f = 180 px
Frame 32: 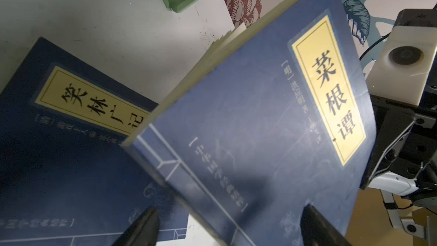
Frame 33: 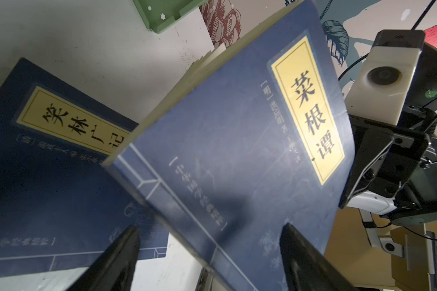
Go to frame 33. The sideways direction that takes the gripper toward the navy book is left.
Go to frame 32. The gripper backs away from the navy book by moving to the right.
